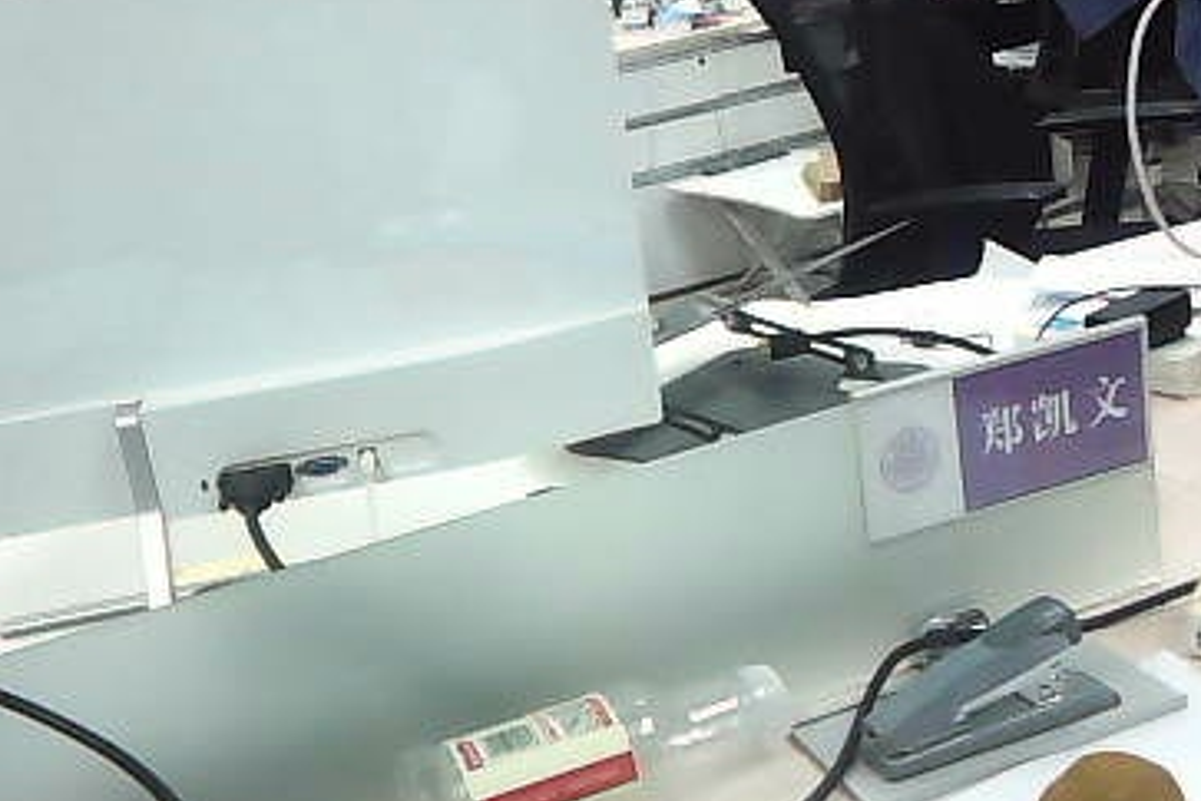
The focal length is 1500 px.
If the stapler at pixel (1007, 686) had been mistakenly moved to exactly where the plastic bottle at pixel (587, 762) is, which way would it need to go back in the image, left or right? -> right
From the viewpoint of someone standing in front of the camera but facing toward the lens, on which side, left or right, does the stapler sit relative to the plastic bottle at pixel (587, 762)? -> left
